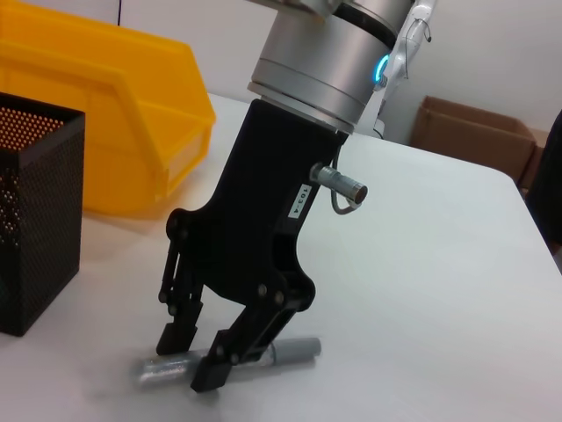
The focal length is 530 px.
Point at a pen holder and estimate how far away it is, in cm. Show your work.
Position in the image: (39, 229)
Opposite edges: (42, 103), (42, 311)
Span in the image = 311 - 103 = 208 px
True span ≈ 11.9 cm
Depth = focal length * true span / span in the image = 530 * 11.9 / 208 = 30.3 cm
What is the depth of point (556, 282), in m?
0.483
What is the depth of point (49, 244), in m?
0.299
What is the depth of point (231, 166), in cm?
24.1
